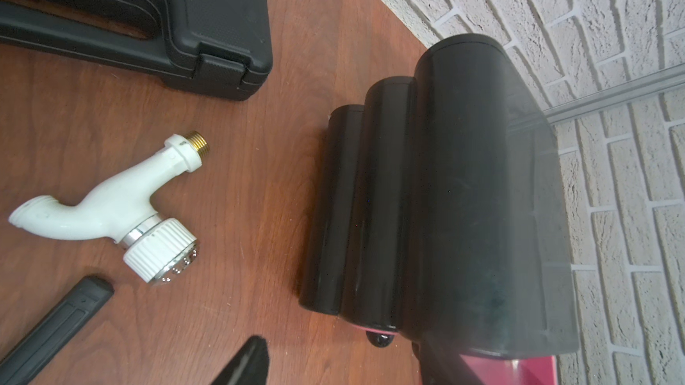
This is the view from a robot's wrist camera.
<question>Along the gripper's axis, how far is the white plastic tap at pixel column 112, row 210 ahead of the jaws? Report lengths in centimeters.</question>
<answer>7.7 cm</answer>
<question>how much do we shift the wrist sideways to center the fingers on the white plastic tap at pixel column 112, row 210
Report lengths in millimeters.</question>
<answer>Left: 144 mm</answer>
